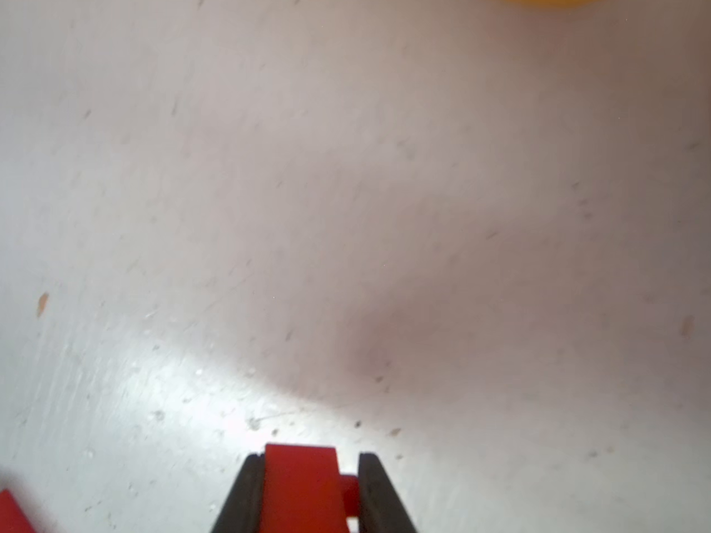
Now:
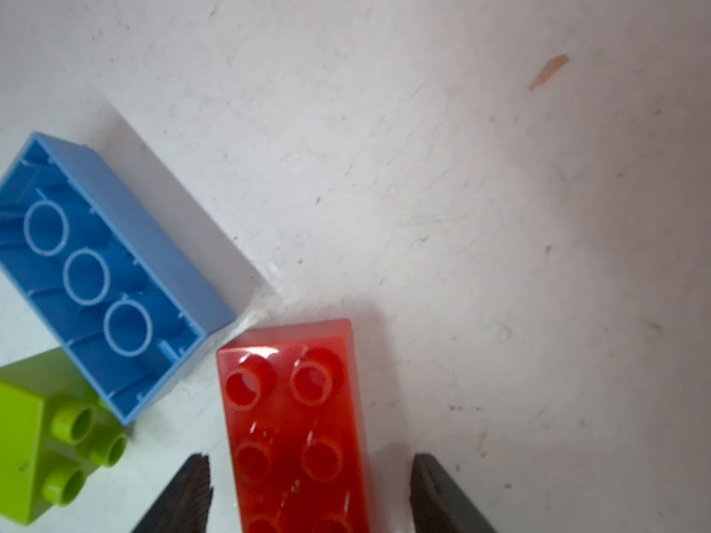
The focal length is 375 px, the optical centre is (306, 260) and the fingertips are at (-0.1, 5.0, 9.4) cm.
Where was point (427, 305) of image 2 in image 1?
[44, 458]
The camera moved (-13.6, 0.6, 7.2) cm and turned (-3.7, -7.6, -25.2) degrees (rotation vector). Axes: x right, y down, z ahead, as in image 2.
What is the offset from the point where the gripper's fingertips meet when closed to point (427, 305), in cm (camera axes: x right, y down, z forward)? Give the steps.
Same point in image 1: (44, 458)
Lens distortion: small
With the camera's turn undone = (44, 458) rotated by (3.7, 7.6, 25.2) degrees = (69, 308)
Shift in x = 69 - 427 = -358 px
Pixels from centre = 69 - 306 = -237 px
Depth = (focal length × move right - pixels from centre × move ahead) / shift = (375 × (-13.6) - (-237) × 7.2) / (-358) = (-5100 - (-1706.4)) / (-358) = -3393.6 / (-358) = 9.5 cm
Right of the camera = (x - centre x) × depth / focal length = (427 - 306) × 9.5 / 375 = 3.1 cm
Down from the camera = (y - centre y) × depth / focal length = (305 - 260) × 9.5 / 375 = 1.1 cm
From the fingertips = (right, down, depth) - fingertips = (3.1, 1.1, 9.5) - (-0.1, 5.0, 9.4) = (3.2, -3.9, 0.1) cm
Would the fingertips close on that exact spot? no
